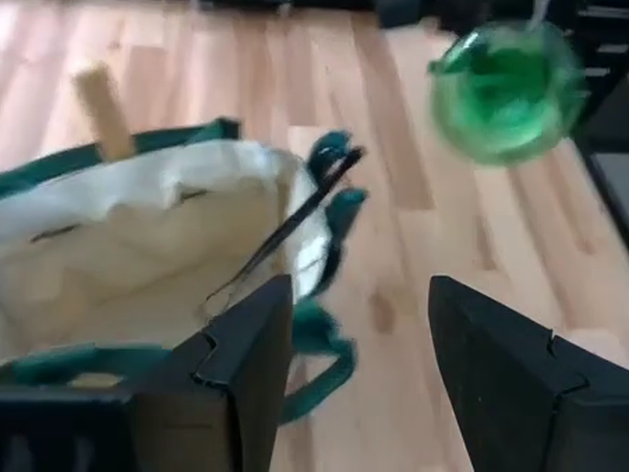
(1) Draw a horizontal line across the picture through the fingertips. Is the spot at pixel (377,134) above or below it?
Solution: Above.
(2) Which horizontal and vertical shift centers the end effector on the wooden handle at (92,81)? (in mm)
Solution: Left 118 millimeters and up 46 millimeters.
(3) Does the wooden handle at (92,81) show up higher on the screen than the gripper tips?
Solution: Yes.
